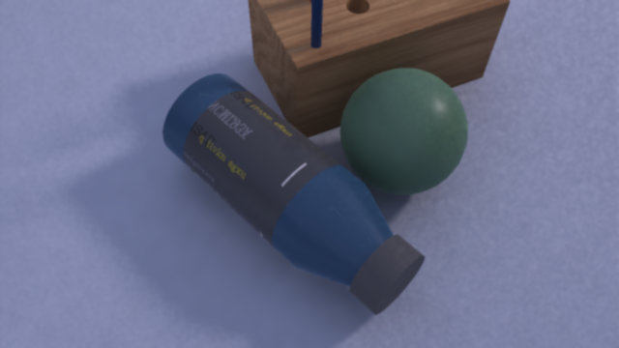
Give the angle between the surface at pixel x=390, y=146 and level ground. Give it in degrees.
52
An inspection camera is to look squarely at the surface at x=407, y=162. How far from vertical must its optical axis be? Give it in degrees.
64
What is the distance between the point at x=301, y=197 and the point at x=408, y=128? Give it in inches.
2
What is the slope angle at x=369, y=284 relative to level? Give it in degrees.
52
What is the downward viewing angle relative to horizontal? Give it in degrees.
56
